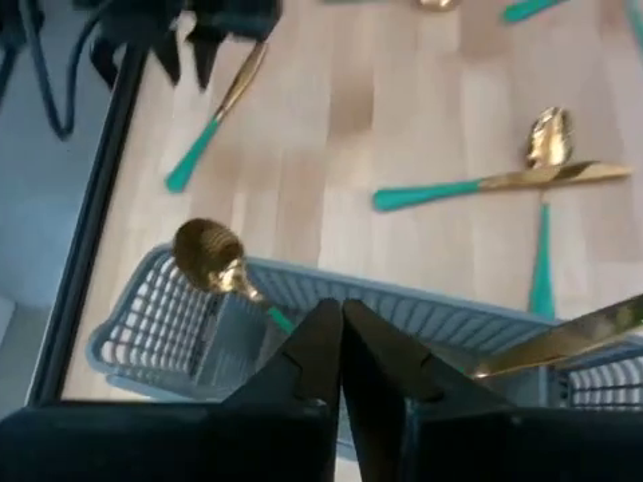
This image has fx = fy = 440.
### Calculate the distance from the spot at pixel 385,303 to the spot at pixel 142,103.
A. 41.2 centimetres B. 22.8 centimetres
A

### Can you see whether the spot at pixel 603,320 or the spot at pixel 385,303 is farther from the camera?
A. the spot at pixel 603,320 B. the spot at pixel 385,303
B

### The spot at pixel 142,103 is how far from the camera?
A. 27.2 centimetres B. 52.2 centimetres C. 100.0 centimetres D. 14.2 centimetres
B

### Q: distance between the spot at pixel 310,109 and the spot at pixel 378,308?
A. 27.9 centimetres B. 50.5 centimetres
A

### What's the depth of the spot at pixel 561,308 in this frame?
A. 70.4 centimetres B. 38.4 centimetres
B

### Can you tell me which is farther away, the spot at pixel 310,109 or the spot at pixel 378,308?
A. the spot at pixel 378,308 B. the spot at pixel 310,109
B

